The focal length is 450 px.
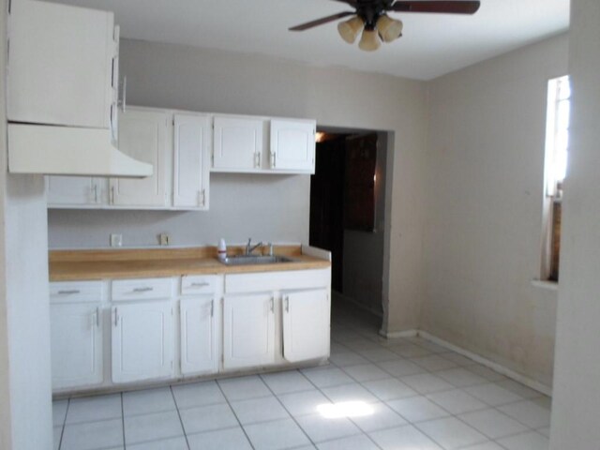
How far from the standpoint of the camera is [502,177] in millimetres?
3711

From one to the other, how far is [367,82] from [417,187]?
3.81ft

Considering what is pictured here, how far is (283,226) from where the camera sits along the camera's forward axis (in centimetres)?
418

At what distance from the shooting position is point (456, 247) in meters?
4.22

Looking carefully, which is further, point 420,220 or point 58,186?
point 420,220

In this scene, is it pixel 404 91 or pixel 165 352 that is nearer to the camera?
pixel 165 352

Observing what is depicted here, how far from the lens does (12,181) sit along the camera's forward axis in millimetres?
1167

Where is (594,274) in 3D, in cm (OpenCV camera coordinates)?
(53, 9, 81)

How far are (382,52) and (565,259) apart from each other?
10.7 ft

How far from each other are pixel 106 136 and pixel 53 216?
2634mm

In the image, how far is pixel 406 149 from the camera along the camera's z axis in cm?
455

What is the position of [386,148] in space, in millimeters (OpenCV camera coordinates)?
(938, -827, 4883)

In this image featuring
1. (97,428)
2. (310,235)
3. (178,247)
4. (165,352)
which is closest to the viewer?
(97,428)

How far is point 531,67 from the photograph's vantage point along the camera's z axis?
136 inches

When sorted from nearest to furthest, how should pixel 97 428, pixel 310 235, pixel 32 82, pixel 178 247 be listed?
pixel 32 82, pixel 97 428, pixel 178 247, pixel 310 235

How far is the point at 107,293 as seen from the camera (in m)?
3.08

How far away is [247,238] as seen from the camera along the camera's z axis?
4.06 meters

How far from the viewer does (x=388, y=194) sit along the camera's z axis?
4.57 meters

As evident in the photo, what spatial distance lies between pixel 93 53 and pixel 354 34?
63.3 inches

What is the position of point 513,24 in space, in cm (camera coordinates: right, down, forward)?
(146, -137, 310)

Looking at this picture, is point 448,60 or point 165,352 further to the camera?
point 448,60

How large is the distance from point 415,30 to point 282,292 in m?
2.18

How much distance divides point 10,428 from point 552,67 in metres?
3.74
